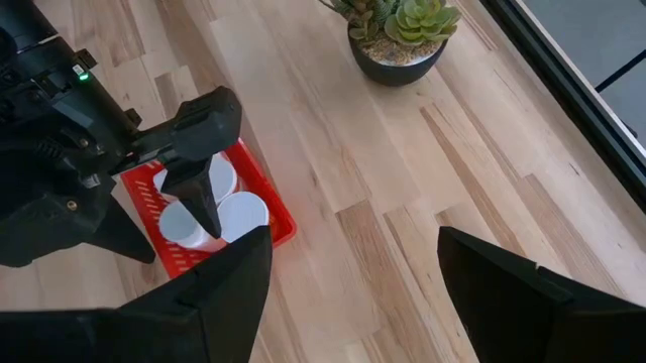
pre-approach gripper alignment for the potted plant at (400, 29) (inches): 2 to the right / 3 up
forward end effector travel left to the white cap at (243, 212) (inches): 6
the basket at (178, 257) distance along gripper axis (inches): 6
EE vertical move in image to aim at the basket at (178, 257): down
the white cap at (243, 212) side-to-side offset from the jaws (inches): 3 to the left
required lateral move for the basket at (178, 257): left
